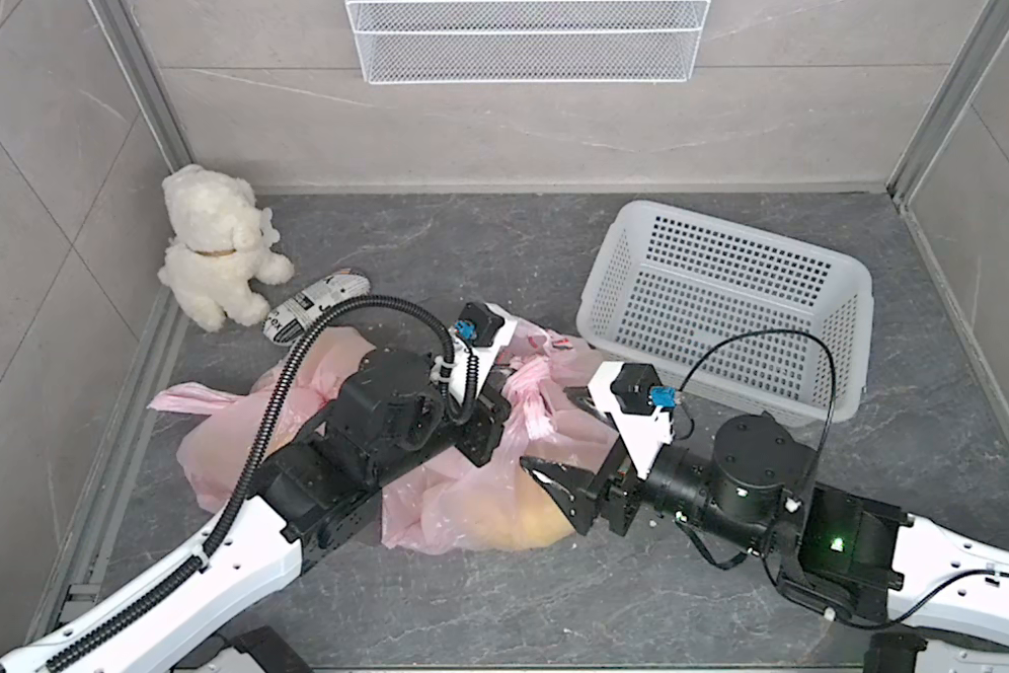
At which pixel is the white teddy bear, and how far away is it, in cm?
(218, 260), 99.7 cm
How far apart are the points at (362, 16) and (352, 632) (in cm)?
71.6
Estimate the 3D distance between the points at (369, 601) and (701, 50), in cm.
76.3
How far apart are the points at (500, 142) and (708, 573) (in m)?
0.693
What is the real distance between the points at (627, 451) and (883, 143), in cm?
87.2
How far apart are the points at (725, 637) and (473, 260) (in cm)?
60.5
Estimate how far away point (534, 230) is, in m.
1.182
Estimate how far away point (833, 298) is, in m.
1.027
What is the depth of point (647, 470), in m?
0.593
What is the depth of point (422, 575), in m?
0.845
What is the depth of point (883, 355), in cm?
103.8
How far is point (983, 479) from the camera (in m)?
0.928
